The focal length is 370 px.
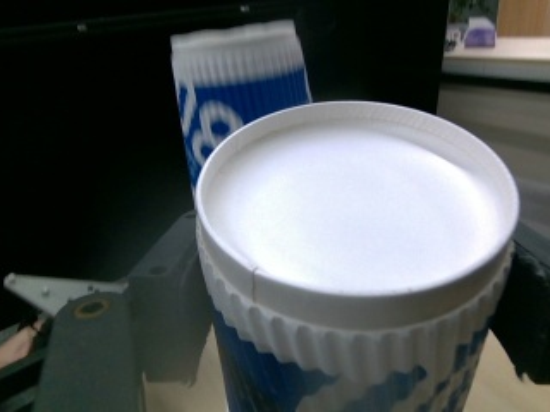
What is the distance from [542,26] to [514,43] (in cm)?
247.0

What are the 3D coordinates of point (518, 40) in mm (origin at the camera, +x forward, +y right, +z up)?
(1743, 1209, 827)

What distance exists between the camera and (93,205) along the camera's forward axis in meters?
1.221

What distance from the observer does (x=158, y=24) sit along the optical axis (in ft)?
3.734

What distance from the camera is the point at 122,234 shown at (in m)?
1.297

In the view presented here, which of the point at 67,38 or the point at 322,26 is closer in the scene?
the point at 67,38

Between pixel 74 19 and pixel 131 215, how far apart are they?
58.7 centimetres

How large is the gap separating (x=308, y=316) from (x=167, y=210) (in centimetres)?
132.2

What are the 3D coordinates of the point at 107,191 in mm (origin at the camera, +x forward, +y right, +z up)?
(1224, -523, 46)

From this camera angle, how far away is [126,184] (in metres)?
1.238

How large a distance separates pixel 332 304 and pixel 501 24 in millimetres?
4773

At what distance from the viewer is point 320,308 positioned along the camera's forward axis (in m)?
0.052

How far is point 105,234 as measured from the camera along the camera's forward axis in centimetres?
127.5

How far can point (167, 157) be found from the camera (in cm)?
125.7

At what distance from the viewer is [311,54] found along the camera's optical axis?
1.294m

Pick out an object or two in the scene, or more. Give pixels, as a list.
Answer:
- held cup (358, 224)

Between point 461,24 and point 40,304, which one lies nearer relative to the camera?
point 40,304

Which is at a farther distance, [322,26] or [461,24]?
[461,24]
